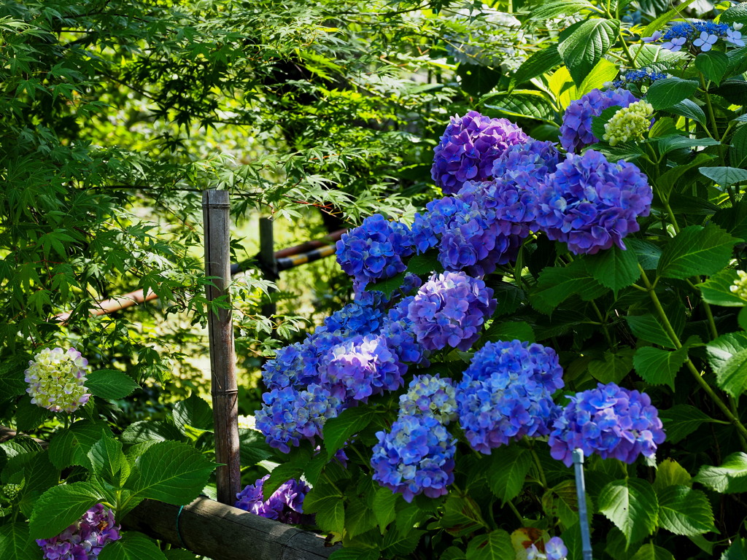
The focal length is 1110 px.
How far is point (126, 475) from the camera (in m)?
1.646
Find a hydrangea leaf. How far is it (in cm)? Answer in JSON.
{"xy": [169, 473], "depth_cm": 162.8}
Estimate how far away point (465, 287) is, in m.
1.385
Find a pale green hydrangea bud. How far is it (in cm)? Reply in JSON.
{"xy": [57, 380], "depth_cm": 167.8}
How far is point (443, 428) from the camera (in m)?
1.309
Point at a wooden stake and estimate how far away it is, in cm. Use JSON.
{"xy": [222, 343], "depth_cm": 184.1}
